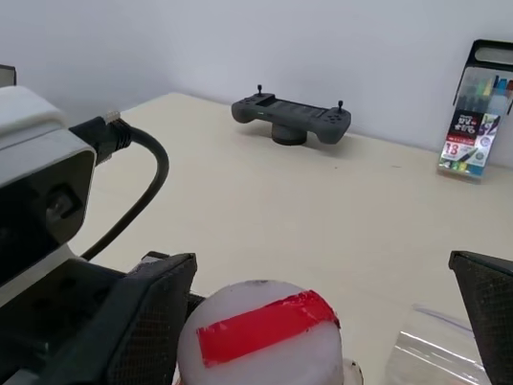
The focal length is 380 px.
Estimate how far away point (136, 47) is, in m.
0.862
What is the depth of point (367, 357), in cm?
31.1
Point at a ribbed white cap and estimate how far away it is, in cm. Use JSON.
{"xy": [260, 368], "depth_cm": 8.6}
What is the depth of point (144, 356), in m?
0.068
